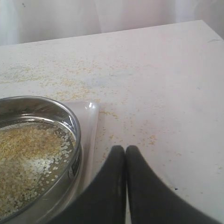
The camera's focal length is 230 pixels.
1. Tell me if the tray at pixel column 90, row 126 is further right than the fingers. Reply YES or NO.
NO.
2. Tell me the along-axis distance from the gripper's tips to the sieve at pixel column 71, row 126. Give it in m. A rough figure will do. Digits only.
0.20
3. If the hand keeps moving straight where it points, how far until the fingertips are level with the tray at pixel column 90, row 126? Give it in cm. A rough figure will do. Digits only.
23
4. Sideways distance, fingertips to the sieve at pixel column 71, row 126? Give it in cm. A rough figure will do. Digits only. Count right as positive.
-7
